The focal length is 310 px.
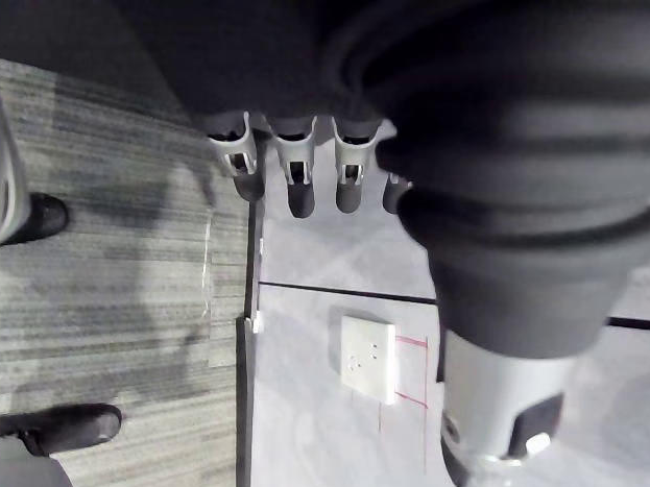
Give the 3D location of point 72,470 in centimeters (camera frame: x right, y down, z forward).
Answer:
(-38.6, 34.8, 48.2)

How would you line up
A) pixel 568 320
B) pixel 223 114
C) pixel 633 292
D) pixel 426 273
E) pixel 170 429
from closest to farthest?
pixel 568 320, pixel 223 114, pixel 633 292, pixel 426 273, pixel 170 429

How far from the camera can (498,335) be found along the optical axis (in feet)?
0.21

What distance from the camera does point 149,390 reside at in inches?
21.08

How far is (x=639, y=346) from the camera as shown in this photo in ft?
0.56

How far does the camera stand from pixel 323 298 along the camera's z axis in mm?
441

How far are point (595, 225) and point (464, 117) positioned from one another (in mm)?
28

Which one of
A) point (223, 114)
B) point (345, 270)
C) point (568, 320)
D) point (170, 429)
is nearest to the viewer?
point (568, 320)

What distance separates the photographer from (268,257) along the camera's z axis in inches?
23.84

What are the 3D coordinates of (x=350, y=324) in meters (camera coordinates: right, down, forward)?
(0.031, 0.102, 0.390)

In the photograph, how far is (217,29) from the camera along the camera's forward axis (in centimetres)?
6.8

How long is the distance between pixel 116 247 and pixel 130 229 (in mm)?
35

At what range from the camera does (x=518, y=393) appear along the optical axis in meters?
0.07

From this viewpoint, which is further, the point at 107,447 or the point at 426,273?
the point at 107,447

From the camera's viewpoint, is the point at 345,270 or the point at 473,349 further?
the point at 345,270

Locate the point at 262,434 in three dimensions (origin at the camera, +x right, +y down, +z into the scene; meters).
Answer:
(-0.120, 0.368, 0.604)

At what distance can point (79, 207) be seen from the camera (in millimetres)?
498

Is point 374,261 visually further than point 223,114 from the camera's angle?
Yes

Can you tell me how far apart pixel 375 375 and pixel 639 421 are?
22.4cm

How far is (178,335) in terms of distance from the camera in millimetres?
556

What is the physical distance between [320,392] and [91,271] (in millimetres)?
397

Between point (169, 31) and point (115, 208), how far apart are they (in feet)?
1.77

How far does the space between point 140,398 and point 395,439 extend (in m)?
0.43
